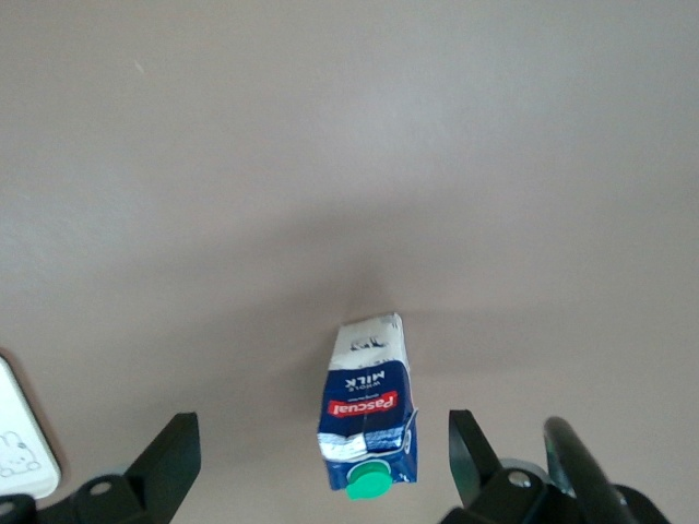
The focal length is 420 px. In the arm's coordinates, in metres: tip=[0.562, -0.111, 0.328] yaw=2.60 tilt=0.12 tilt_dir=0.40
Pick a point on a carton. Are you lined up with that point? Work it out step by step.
Carton: at (369, 421)
Spot straight below the gripper: (360, 254)
Offset right in the picture: about 0.015 m
Offset up in the picture: about -0.066 m
Picture right, in the arm's axes = (cos(yaw), sin(yaw)) = (cos(2.60), sin(2.60)) = (-0.857, 0.516)
Picture up, in the arm's axes = (-sin(yaw), cos(yaw)) = (-0.516, -0.857)
Move = offset right * picture right + offset up * picture up = 0.015 * (-0.857, 0.516) + (-0.066) * (-0.516, -0.857) = (0.021, 0.064) m
Goal = tip + move = (0.562, -0.111) + (0.021, 0.064) = (0.583, -0.047) m
Length of the move = sqrt(0.021^2 + 0.064^2) = 0.067 m
Lined up (within 0.02 m)? 0.067 >= 0.02, so no
